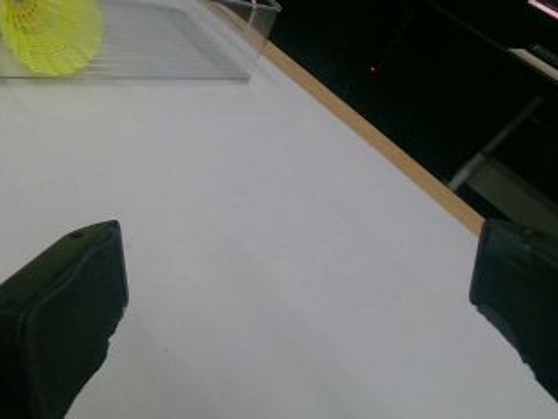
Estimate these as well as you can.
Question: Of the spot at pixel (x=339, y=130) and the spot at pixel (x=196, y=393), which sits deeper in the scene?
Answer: the spot at pixel (x=339, y=130)

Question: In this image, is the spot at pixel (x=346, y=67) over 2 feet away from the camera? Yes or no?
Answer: yes

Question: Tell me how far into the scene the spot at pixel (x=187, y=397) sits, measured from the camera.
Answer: 0.5 feet

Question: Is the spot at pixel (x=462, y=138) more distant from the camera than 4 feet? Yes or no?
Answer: yes

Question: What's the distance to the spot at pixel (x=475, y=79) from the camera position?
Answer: 4.6 feet

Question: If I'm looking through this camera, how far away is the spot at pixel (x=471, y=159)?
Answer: 5.1 feet

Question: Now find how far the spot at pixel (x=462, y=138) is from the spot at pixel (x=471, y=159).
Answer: 0.3 feet

